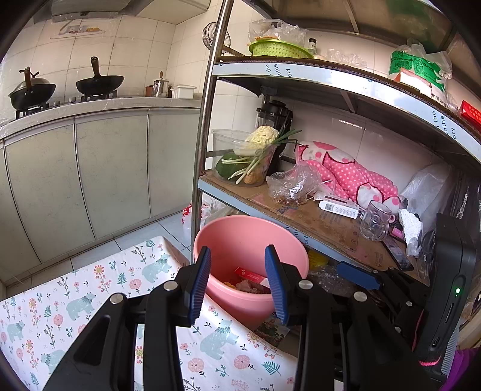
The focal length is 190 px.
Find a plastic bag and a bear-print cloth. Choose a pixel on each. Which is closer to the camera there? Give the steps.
Plastic bag: at (289, 188), depth ≈ 48.0 cm
Bear-print cloth: at (221, 355), depth ≈ 19.1 cm
Depths: 19.1 < 48.0
Closer: bear-print cloth
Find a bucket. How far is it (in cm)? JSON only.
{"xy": [237, 241], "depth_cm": 45.8}
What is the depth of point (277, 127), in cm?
63.1
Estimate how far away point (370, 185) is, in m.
0.550
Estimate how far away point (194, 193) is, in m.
0.669
